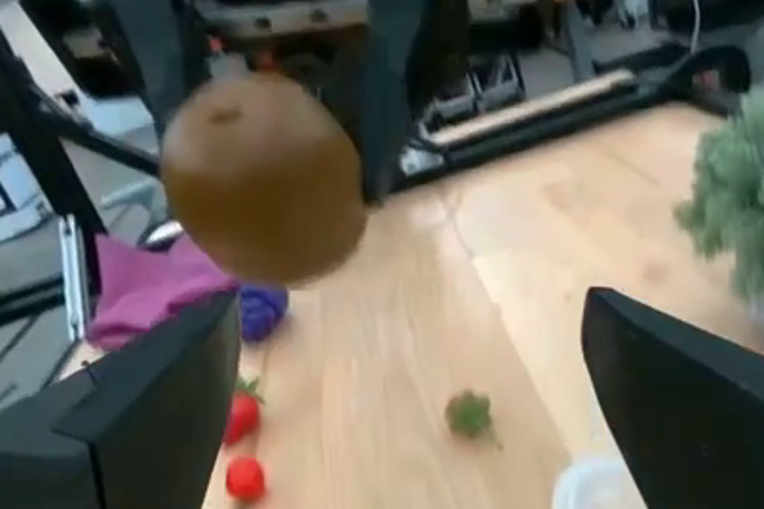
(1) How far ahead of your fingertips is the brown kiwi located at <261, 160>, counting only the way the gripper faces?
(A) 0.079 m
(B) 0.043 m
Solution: (B)
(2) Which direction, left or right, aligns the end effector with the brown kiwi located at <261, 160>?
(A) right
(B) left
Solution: (B)
